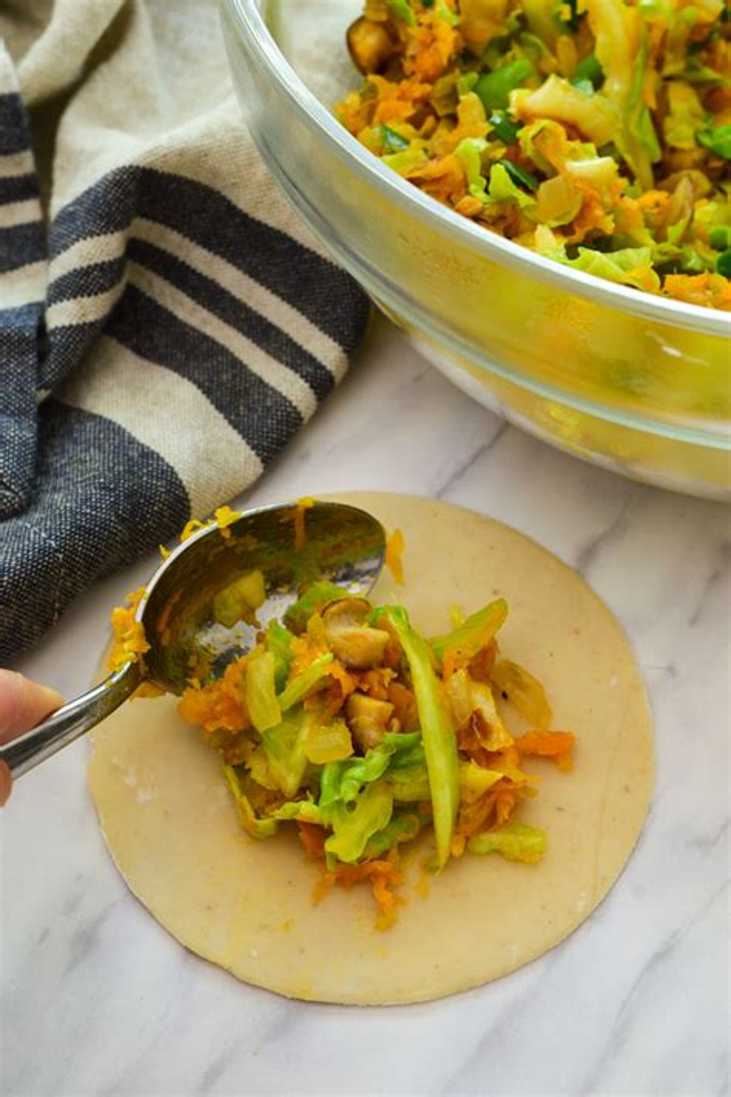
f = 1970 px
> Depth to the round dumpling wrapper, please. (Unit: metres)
The distance between the lens and the round dumpling wrapper is 0.445m.
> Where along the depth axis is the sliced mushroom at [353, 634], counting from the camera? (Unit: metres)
The distance from the camera to the sliced mushroom at [353, 634] is 0.447m.
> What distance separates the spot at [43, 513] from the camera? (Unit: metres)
From the viewpoint of this photo, the spot at [43, 513] is 0.482m away.
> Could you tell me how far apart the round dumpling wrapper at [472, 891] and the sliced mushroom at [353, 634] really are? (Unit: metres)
The distance separating the round dumpling wrapper at [472, 891] and the sliced mushroom at [353, 634] is roughly 0.064m.
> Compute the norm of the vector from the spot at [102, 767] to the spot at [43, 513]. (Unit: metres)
The distance separating the spot at [102, 767] and the spot at [43, 513] is roughly 0.066m.
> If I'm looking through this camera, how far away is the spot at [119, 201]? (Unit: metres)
The z-distance from the camera to the spot at [119, 201] is 0.508m.
